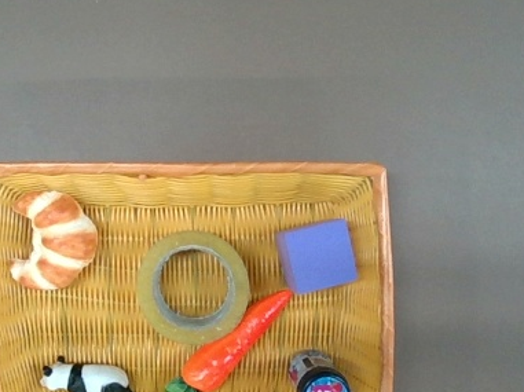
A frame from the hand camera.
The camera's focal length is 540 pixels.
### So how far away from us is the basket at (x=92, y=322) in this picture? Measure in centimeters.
About 57.0 centimeters.

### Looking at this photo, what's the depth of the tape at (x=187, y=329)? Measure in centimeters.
That's 52.6 centimeters.

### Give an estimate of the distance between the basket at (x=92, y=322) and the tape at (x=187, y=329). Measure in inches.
Just about 4.4 inches.

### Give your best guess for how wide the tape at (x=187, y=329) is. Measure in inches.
Around 4.3 inches across.

